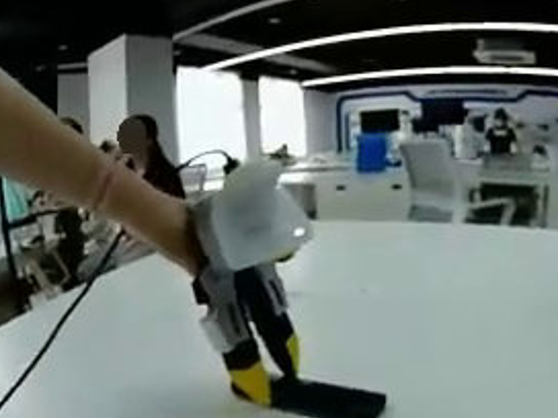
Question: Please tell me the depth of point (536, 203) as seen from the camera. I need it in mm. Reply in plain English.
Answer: From the lens, point (536, 203) is about 2298 mm away.

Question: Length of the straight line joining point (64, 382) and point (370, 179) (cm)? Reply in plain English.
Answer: The estimated distance from point (370, 179) to point (64, 382) is 252.2 cm.

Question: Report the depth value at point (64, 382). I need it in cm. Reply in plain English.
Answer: The z-distance from the camera to point (64, 382) is 46.1 cm.

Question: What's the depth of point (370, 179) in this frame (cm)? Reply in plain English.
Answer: The estimated depth of point (370, 179) from the camera is 280.0 cm.

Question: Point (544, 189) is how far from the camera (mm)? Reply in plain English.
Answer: The camera sees point (544, 189) at a depth of 2254 mm.

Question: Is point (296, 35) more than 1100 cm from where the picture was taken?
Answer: no

